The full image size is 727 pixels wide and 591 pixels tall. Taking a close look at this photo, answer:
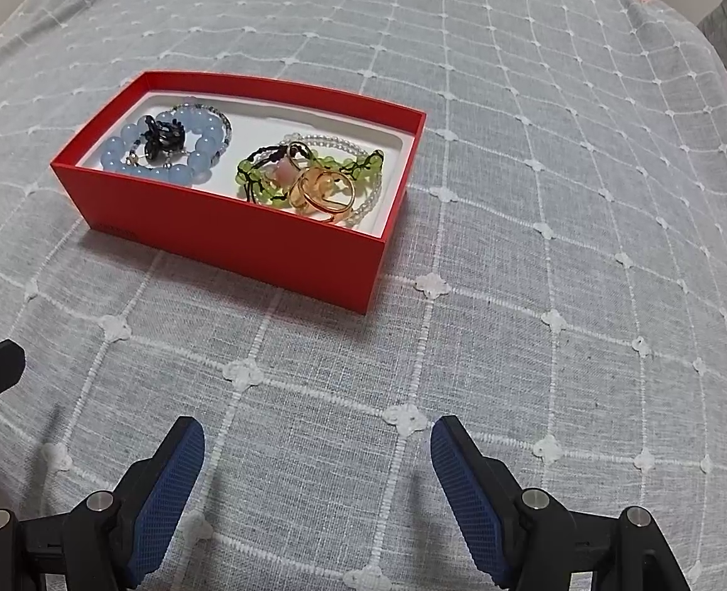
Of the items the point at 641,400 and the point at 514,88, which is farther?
the point at 514,88

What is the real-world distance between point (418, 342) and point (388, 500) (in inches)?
2.84

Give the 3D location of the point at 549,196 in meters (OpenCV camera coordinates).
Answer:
(0.137, -0.073, 0.252)

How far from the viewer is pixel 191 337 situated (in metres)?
0.17

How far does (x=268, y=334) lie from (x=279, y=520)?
83mm

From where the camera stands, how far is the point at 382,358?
172 millimetres

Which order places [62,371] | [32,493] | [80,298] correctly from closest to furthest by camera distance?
[32,493]
[62,371]
[80,298]

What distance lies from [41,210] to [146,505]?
0.24 m

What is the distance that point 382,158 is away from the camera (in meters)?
0.17

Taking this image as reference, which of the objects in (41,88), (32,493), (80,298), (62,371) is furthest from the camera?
(41,88)

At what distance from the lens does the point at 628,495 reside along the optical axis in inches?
5.68

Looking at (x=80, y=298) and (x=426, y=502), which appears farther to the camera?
(x=80, y=298)

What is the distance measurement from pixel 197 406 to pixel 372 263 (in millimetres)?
95

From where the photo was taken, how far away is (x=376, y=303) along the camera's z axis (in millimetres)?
187

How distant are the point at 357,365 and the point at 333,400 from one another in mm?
19

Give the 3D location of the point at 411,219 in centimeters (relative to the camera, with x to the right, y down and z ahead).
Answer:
(2.8, -4.3, 21.8)

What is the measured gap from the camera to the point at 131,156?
0.17m

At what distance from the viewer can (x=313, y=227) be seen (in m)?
0.14

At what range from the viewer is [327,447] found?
0.15 m

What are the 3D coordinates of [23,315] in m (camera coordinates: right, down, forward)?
(-0.188, 0.007, 0.152)

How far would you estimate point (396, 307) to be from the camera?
18.7cm

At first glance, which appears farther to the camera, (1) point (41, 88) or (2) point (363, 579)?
(1) point (41, 88)

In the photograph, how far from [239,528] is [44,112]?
0.41 meters
